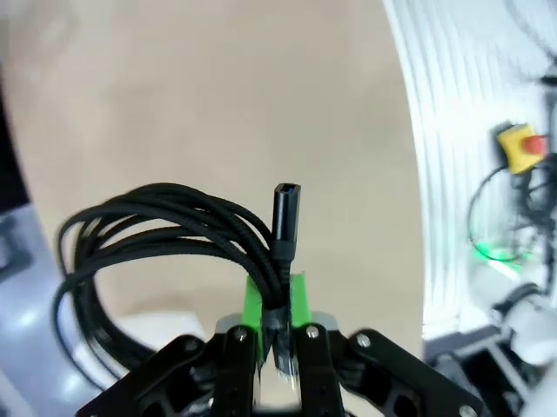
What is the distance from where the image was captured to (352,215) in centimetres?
41.8

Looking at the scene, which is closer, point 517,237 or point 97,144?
point 97,144

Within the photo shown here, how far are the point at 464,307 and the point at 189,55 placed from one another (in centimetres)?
73.8

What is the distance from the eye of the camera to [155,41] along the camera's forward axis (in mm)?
347

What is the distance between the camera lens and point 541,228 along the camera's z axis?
53.1cm

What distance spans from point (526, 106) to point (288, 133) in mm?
537

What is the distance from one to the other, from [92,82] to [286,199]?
394 mm

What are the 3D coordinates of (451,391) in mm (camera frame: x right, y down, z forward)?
(50, 51, 71)

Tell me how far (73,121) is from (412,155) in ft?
1.575

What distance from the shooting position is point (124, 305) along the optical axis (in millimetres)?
478

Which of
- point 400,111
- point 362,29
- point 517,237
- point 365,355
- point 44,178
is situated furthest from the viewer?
point 517,237

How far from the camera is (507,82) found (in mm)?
475

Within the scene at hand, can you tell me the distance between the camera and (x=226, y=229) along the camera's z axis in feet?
0.426

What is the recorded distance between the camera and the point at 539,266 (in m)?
0.516

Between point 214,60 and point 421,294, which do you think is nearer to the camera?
point 214,60

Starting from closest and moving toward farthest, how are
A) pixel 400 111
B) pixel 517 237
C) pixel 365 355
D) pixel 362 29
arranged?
pixel 365 355 < pixel 362 29 < pixel 400 111 < pixel 517 237

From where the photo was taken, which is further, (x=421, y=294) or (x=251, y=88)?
(x=421, y=294)

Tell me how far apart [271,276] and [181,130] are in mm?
310

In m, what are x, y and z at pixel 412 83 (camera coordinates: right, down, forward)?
(0.235, -0.226, 0.482)

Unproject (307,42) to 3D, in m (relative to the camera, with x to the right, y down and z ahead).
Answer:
(0.037, -0.212, 0.348)

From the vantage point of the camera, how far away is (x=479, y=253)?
583mm

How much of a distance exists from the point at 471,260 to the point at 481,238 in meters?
0.053

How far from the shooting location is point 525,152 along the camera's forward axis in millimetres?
449
